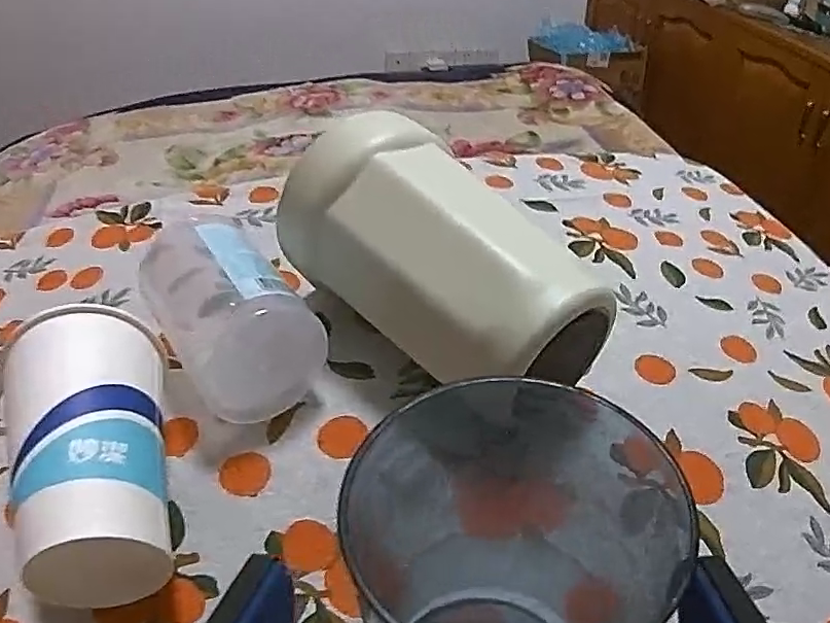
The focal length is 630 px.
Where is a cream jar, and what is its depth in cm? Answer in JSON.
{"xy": [434, 251], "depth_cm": 22.5}
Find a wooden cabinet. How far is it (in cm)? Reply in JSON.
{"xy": [804, 117], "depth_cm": 134.5}
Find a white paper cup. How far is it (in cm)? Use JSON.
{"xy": [89, 457], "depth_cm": 15.9}
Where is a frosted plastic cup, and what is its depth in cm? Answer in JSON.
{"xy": [233, 323], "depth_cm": 21.4}
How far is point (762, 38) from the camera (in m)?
1.381
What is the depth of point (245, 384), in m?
0.229
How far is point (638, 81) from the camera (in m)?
1.824
